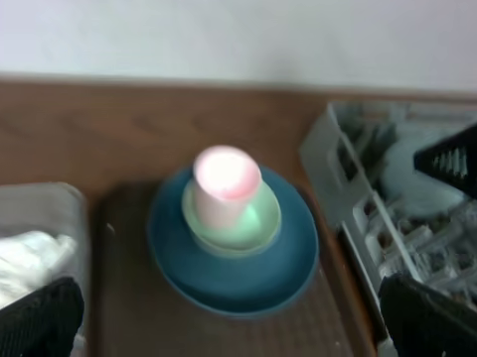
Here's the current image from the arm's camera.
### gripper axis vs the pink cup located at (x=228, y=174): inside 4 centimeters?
Nope.

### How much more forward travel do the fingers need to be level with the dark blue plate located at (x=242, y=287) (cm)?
It's 21.6 centimeters.

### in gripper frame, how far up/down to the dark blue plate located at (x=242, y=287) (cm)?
Move the gripper 21.1 centimeters down.

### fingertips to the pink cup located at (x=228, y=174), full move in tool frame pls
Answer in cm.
Move 0.1 centimeters to the left, 9.1 centimeters down and 27.5 centimeters forward.

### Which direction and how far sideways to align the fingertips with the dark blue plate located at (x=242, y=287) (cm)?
1.7 centimeters to the right.

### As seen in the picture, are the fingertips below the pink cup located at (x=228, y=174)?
Yep.

